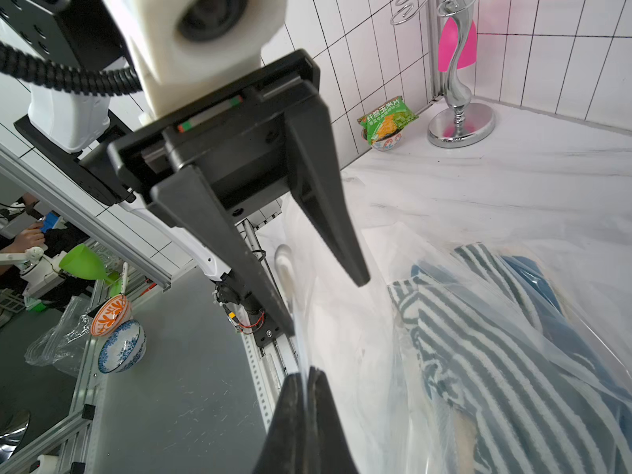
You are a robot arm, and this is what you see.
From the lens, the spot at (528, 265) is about 44.2 cm away.
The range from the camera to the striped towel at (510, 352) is 30.5 cm.
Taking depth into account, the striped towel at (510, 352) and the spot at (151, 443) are 61.4 cm apart.
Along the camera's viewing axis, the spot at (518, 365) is 29.5 cm out.
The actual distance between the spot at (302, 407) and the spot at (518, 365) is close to 32.3 cm.
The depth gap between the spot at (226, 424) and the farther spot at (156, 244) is 23.7 cm.
